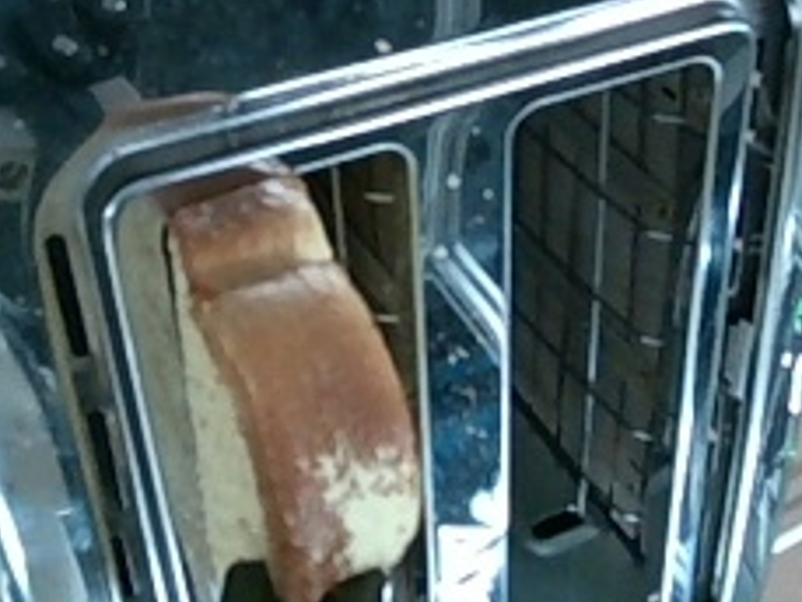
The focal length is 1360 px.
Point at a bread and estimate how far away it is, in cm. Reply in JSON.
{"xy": [309, 470], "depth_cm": 15.4}
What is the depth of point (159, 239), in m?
0.177
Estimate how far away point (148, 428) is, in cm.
19.3
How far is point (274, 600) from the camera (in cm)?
14.9
